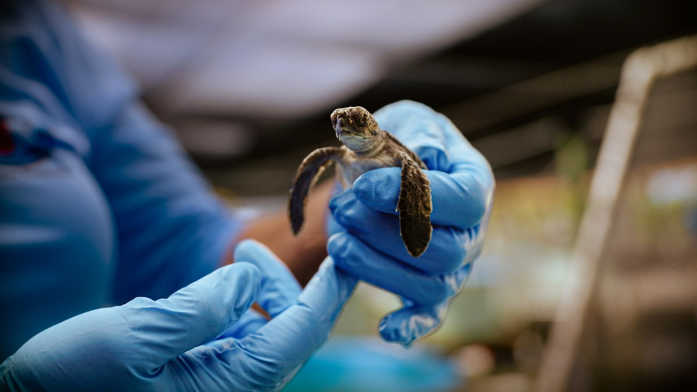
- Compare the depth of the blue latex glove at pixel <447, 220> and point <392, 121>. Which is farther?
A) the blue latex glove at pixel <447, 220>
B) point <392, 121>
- B)
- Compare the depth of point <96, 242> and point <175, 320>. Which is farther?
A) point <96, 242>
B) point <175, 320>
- A)
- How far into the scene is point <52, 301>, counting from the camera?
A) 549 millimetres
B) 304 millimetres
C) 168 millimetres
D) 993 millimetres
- B)
